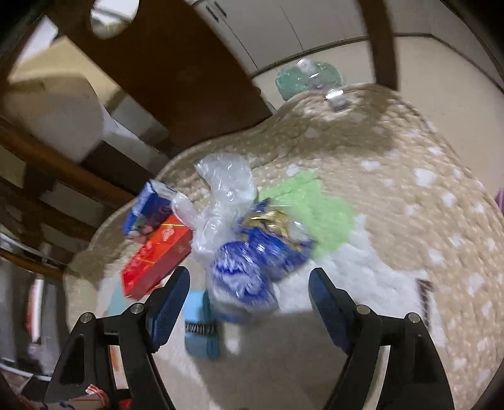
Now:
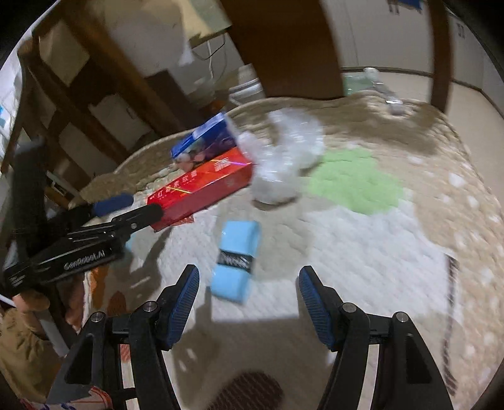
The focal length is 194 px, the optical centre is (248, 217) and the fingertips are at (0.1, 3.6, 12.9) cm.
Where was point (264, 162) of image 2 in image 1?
[196, 230]
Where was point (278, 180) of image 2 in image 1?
[210, 251]
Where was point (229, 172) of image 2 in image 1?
[175, 240]
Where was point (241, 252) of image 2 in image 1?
[202, 321]
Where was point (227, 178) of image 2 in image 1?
[176, 246]
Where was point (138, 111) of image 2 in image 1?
[87, 195]
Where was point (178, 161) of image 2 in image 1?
[131, 237]
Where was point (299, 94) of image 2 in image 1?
[221, 132]
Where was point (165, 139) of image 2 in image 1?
[117, 214]
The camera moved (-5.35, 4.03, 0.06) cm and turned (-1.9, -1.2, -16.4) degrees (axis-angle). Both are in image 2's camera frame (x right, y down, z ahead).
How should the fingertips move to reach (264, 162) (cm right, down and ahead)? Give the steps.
Match in image 1: (196, 230)
Lens distortion: small
Corrected for the turn = (196, 230) rotated by (1.9, 1.2, 16.4) degrees = (200, 209)
Shift in x = 200 − 264 = -64 px
Pixels from centre = 200 − 248 = -48 px
Depth = (focal length × move right − pixels from centre × move ahead) ÷ shift = (194 × (-5.35) − (-48) × 0.06) ÷ (-64) = (-1037.9 − (-2.88)) ÷ (-64) = -1035.02 ÷ (-64) = 16.2 cm
Right of the camera = (x − centre x) × depth ÷ focal length = (264 − 248) × 16.2 ÷ 194 = 1.3 cm
Down from the camera = (y − centre y) × depth ÷ focal length = (162 − 217) × 16.2 ÷ 194 = -4.6 cm
Offset = (right, down, depth) − fingertips = (1.3, -4.6, 16.2) − (0.1, 3.6, 12.9) = (1.2, -8.2, 3.3) cm
Between the fingers? no
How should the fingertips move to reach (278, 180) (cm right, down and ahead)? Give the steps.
Match in image 1: (210, 251)
Lens distortion: small
Corrected for the turn = (210, 251) rotated by (1.9, 1.2, 16.4) degrees = (207, 233)
Shift in x = 207 − 278 = -71 px
Pixels from centre = 207 − 248 = -41 px
Depth = (focal length × move right − pixels from centre × move ahead) ÷ shift = (194 × (-5.35) − (-41) × 0.06) ÷ (-71) = (-1037.9 − (-2.46)) ÷ (-71) = -1035.44 ÷ (-71) = 14.6 cm
Right of the camera = (x − centre x) × depth ÷ focal length = (278 − 248) × 14.6 ÷ 194 = 2.3 cm
Down from the camera = (y − centre y) × depth ÷ focal length = (180 − 217) × 14.6 ÷ 194 = -2.8 cm
Offset = (right, down, depth) − fingertips = (2.3, -2.8, 14.6) − (0.1, 3.6, 12.9) = (2.2, -6.4, 1.7) cm
Between the fingers? no
